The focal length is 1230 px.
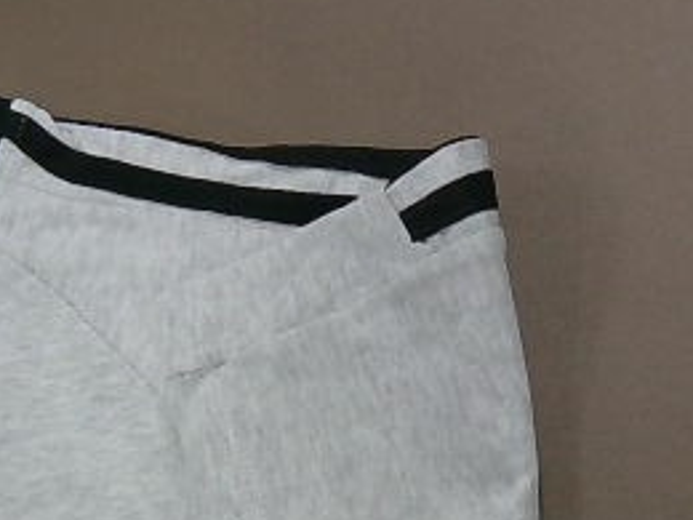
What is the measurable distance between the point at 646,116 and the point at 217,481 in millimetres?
175

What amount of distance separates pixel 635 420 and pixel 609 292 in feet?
0.136

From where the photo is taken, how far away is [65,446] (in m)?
0.410

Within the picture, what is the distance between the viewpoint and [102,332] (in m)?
0.424

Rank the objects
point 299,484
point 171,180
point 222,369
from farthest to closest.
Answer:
point 171,180, point 222,369, point 299,484

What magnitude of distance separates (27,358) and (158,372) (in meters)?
0.052

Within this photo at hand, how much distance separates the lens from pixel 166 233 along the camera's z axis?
0.431m

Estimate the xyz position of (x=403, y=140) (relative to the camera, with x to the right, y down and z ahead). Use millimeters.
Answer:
(19, -40, 414)

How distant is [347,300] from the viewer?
1.272 ft

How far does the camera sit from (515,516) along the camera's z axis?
34.2 centimetres

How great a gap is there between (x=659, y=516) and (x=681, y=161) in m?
0.111

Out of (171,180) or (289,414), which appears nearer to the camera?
(289,414)

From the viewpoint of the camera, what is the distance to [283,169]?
42.4 cm

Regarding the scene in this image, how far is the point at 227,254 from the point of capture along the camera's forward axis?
0.419 meters

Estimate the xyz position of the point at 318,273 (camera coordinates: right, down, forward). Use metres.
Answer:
(-0.009, 0.004, 0.395)

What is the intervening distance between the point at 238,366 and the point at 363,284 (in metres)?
0.049

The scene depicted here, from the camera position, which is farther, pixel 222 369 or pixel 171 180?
pixel 171 180

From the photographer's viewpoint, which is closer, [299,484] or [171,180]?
[299,484]

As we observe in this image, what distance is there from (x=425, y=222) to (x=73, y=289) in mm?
135

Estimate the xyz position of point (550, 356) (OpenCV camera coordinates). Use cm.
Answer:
(6.1, 2.8, 36.2)

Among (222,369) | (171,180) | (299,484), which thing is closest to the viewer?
(299,484)

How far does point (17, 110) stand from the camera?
0.469 metres

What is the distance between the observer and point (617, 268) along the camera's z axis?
0.366 m
